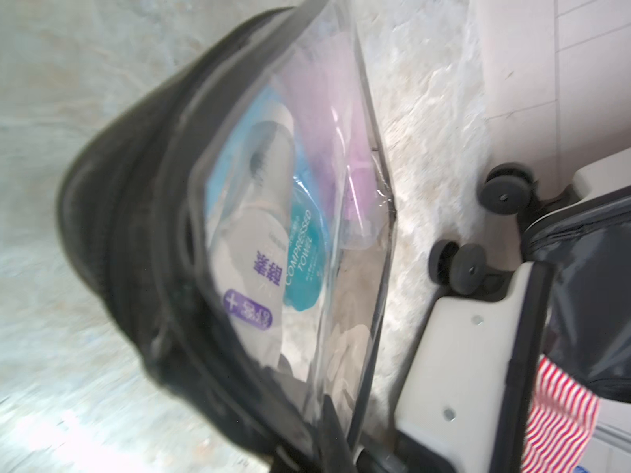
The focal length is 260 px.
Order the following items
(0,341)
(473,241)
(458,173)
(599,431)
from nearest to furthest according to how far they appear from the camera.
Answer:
(0,341), (458,173), (473,241), (599,431)

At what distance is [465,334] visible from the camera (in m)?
0.29

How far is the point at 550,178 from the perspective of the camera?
45.6 cm

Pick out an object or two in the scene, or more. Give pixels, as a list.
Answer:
- teal pack (305, 262)
- white tube (252, 262)

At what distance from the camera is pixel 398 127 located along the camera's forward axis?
0.903 ft

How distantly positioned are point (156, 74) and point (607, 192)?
445 millimetres

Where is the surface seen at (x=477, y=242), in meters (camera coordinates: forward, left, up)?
(0.429, -0.257, -0.011)

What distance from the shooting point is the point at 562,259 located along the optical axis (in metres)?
0.36

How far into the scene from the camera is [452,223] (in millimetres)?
368

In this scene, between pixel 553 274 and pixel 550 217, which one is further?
pixel 550 217

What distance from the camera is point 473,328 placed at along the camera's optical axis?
288 millimetres

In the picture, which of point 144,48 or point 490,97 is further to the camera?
point 490,97

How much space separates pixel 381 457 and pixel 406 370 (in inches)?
4.07

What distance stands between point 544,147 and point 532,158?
2.1cm

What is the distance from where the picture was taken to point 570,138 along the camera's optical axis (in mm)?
415

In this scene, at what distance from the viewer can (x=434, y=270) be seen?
0.33m

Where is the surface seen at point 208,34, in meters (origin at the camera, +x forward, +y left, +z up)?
(0.153, 0.061, 0.106)

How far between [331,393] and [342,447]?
0.579 feet
